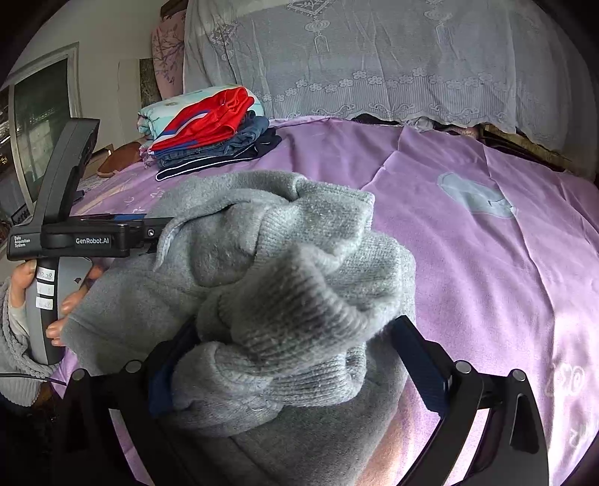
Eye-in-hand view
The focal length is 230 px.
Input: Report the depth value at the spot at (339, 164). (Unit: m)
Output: approximately 0.386 m
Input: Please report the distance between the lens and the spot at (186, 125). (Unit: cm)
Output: approximately 40.2 cm
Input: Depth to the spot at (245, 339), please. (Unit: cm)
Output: approximately 6.8 cm
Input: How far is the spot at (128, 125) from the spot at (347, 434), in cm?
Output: approximately 198.8 cm
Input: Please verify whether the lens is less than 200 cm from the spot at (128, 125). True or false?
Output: true
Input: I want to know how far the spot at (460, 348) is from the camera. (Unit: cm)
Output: approximately 11.3 cm
